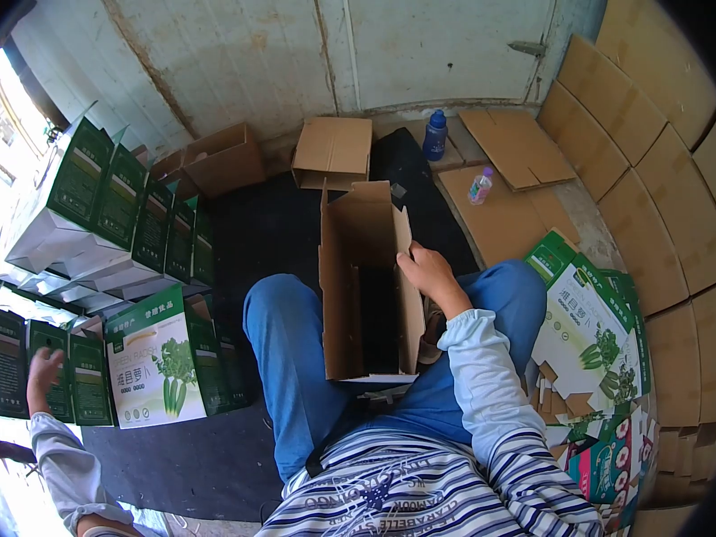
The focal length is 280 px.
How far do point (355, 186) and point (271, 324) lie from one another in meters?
0.278

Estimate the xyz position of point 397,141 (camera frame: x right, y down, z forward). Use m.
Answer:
(0.159, -0.494, 0.988)

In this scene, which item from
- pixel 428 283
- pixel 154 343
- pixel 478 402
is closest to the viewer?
pixel 478 402

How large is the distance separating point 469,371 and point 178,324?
0.620 m

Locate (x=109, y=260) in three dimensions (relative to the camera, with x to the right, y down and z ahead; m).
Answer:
(-0.620, -0.030, 0.479)

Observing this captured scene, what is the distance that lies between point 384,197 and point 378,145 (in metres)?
0.588

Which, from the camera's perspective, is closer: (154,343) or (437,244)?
(154,343)

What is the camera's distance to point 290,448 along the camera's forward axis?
0.381 m

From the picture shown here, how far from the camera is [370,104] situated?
2.985ft

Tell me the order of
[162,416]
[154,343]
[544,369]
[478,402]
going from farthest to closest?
1. [544,369]
2. [154,343]
3. [162,416]
4. [478,402]

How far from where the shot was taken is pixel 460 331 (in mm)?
350

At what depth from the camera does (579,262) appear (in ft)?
2.323

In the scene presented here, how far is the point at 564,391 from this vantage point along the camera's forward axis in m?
0.545

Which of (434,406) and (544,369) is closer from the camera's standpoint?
(434,406)

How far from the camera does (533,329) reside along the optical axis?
0.344 m

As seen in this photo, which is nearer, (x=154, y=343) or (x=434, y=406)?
(x=434, y=406)

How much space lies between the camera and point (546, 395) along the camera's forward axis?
22.33 inches

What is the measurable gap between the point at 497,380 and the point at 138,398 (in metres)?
0.780

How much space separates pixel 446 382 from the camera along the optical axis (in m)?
0.420

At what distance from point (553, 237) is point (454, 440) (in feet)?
2.546

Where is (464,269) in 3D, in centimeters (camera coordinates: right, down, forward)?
(34.9, 0.0, 85.9)

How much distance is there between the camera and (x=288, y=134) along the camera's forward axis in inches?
38.26

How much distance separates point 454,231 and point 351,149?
448 mm
